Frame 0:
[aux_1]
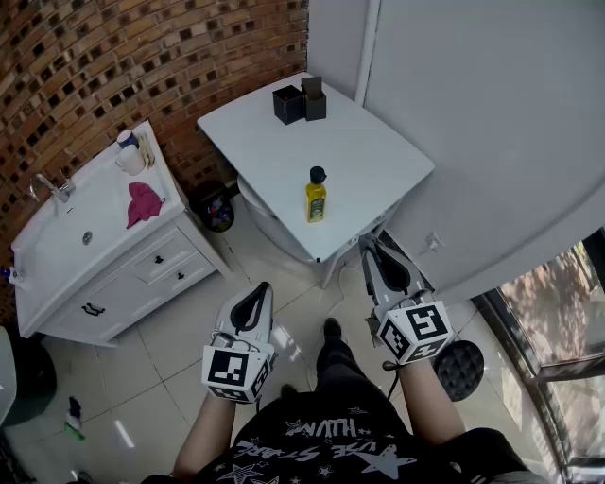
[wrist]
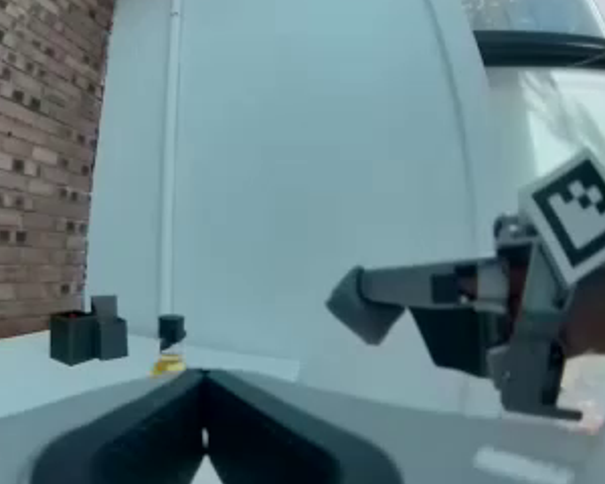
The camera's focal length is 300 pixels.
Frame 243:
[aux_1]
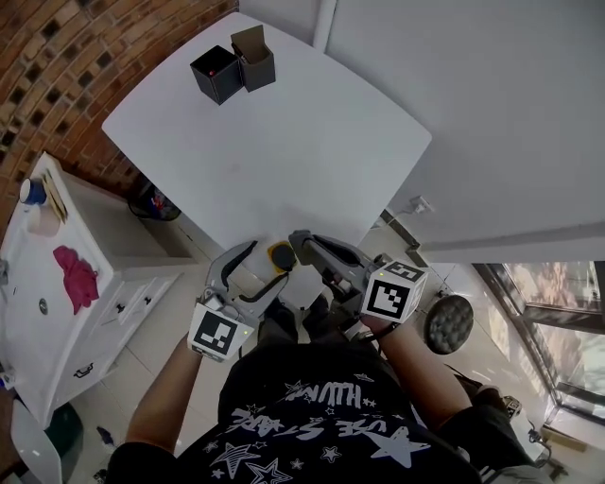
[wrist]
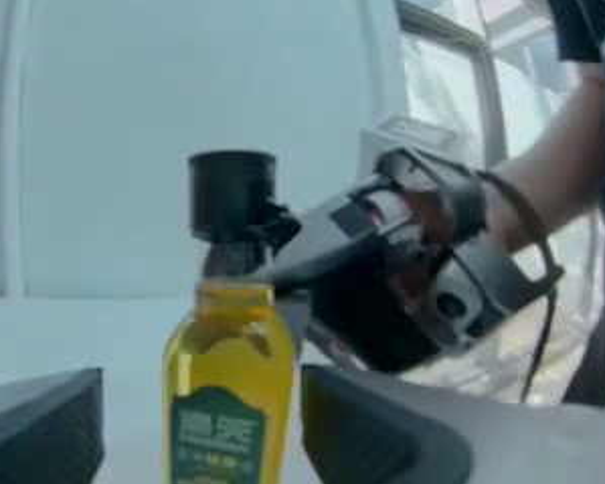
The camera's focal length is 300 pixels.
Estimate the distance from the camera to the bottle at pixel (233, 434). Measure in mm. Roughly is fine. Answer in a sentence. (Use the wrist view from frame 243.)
The range from the camera to the bottle at pixel (233, 434) is 98 mm.
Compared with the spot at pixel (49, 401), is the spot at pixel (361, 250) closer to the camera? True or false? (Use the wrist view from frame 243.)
False
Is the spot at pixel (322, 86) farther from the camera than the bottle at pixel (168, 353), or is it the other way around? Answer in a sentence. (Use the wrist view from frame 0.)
Of the pair the spot at pixel (322, 86) and the bottle at pixel (168, 353), the one farther out is the spot at pixel (322, 86).
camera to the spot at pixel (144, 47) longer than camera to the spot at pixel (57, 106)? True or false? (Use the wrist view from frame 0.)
True
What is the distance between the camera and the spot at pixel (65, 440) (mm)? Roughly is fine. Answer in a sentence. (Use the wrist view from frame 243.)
Along the camera's viewing axis, the spot at pixel (65, 440) is 55 mm out.
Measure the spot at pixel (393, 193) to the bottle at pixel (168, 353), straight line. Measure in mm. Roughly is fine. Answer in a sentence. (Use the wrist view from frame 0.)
The spot at pixel (393, 193) and the bottle at pixel (168, 353) sit about 675 mm from each other.
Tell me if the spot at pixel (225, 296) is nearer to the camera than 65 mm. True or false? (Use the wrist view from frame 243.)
False
